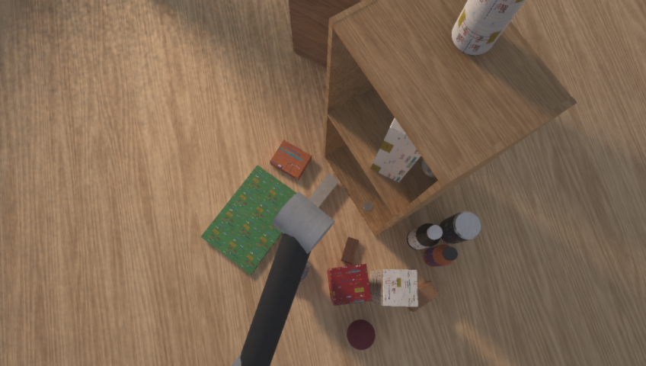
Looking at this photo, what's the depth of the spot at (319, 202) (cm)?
About 101.6 cm

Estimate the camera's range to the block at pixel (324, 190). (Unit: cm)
About 102.3 cm

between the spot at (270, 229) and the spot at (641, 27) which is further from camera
The spot at (641, 27)

